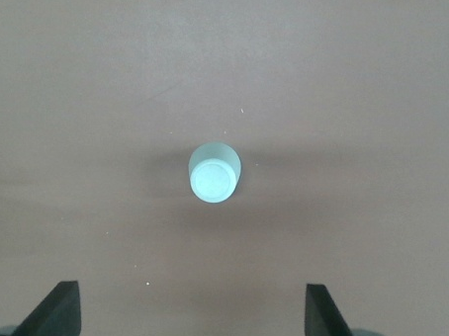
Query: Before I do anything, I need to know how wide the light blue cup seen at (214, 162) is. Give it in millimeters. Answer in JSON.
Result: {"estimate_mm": 64}
